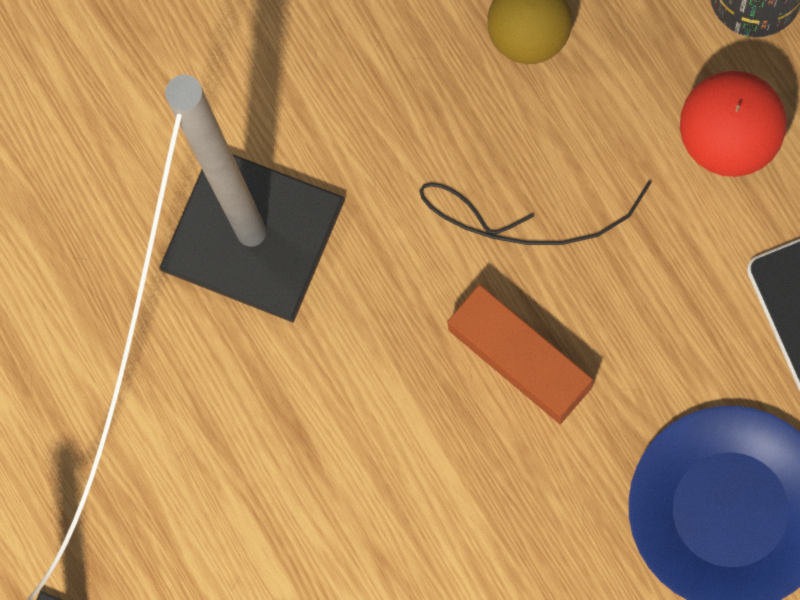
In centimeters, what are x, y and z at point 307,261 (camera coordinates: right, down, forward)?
(-7.2, -3.0, 196.2)

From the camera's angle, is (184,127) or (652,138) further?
(652,138)

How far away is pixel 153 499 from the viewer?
1945 mm

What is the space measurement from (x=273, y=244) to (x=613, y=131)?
284 millimetres

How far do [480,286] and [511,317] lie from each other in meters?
0.034

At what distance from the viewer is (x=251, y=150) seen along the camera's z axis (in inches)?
78.65

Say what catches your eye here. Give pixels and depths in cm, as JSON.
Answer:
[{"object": "plate", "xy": [721, 505], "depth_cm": 191.7}, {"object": "ball", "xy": [529, 28], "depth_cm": 194.0}]

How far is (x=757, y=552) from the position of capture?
1.909 metres

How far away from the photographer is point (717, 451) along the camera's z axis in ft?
6.316

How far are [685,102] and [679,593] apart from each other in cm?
37.7

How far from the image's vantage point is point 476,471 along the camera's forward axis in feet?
6.354

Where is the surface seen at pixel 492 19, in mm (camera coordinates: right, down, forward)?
(72, -219, 1957)

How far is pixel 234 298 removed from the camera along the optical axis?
1.965 meters

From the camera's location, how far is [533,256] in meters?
1.968

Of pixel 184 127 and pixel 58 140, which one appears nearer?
pixel 184 127

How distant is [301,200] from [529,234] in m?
0.181

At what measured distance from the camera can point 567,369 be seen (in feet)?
6.256
